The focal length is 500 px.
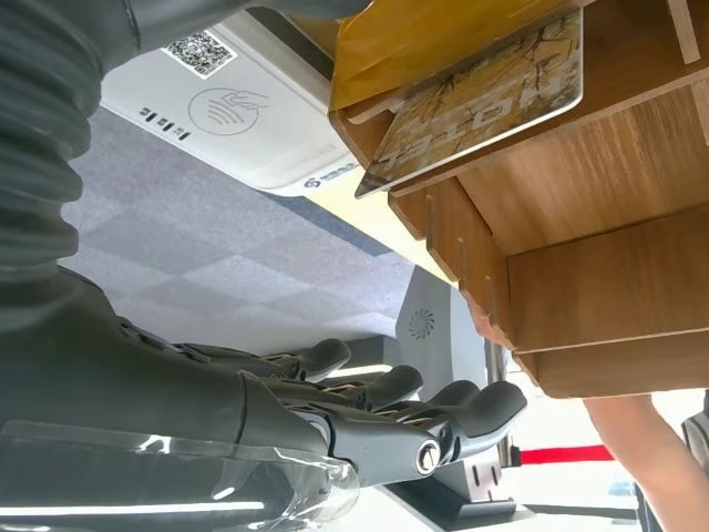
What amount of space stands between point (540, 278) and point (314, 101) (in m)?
0.136

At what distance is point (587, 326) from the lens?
216mm

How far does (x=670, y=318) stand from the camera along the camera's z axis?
0.634ft

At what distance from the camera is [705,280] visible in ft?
0.620

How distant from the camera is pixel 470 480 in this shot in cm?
118.8

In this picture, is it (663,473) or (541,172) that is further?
(663,473)

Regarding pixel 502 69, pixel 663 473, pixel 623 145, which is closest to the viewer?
pixel 502 69

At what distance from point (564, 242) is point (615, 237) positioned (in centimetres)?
2.5

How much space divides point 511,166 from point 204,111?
5.59 inches

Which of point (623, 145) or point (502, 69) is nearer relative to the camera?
point (502, 69)

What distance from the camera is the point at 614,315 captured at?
0.209 metres

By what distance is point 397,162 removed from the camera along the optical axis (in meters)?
0.124

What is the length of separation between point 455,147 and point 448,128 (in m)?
0.013

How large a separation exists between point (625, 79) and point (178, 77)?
17.4cm

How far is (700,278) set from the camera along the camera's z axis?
190 millimetres

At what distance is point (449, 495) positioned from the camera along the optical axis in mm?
1168

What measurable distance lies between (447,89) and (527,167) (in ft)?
0.297

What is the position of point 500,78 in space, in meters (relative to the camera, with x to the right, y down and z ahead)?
(0.036, -0.047, 0.120)

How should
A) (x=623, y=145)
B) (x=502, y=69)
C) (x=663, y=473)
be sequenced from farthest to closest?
1. (x=663, y=473)
2. (x=623, y=145)
3. (x=502, y=69)

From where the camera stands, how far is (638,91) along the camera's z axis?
13.0cm

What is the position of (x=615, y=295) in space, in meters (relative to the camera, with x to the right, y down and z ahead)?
(0.117, 0.013, 0.211)

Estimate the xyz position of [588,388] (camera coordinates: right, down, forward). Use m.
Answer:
(0.115, 0.060, 0.233)
